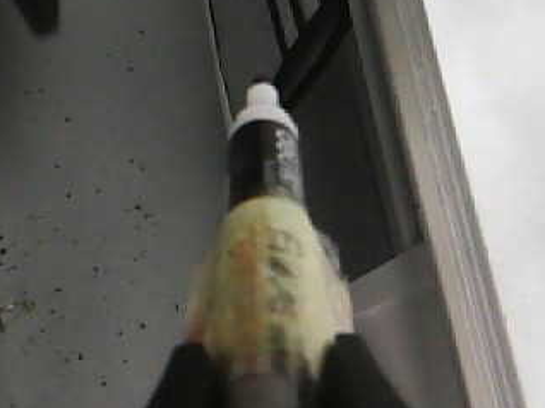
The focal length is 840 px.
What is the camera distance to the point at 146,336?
106.0 cm

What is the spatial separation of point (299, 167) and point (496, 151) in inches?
5.72

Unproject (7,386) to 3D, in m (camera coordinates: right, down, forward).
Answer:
(-0.316, 0.218, 1.011)

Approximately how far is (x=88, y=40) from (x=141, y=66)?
81 mm

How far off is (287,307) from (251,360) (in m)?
0.011

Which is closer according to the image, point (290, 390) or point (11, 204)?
point (290, 390)

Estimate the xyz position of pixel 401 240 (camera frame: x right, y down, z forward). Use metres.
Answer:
(0.064, 0.018, 0.414)

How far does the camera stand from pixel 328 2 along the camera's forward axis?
0.461 m

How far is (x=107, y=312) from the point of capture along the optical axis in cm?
105.8

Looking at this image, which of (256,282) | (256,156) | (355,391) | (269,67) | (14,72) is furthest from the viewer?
(14,72)

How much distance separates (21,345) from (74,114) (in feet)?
1.016

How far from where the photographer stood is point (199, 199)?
112.2 cm

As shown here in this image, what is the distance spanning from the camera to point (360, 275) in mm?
487

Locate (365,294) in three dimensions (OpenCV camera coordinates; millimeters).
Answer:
(52, 50, 466)

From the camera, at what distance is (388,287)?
0.433 m

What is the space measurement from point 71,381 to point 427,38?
834mm

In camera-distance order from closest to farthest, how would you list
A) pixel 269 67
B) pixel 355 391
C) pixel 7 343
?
pixel 355 391 < pixel 269 67 < pixel 7 343

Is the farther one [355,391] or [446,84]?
[446,84]

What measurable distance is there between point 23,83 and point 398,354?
81.3 centimetres

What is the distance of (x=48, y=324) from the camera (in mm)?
1039

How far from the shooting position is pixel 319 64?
53.8 centimetres

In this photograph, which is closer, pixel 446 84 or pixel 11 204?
pixel 446 84

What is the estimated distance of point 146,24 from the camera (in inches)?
46.13
